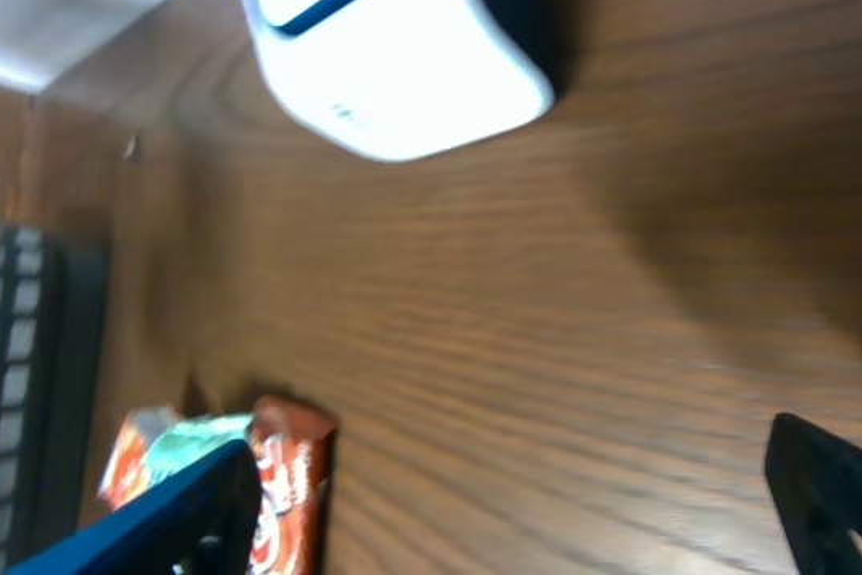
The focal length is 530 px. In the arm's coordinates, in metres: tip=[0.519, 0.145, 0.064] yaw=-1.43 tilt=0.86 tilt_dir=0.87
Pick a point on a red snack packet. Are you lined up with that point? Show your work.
Red snack packet: at (292, 428)
Going straight down, the gripper lands at: (646, 438)
Error right in the image ≈ -0.163 m
Error up in the image ≈ -0.008 m
Image right, in the arm's axes = (cos(yaw), sin(yaw)) = (cos(-1.43), sin(-1.43)) = (0.140, -0.990)
Image up, in the arm's axes = (-sin(yaw), cos(yaw)) = (0.990, 0.140)
Move = error right × image right + error up × image up = -0.163 × (0.140, -0.990) + (-0.008) × (0.990, 0.140) = (-0.031, 0.160) m
Goal = tip + move = (0.519, 0.145) + (-0.031, 0.160) = (0.488, 0.305) m
Distance to move = √((-0.031)² + 0.160²) = 0.163 m
Lined up (within 0.02 m)? 0.163 ≥ 0.02, so no
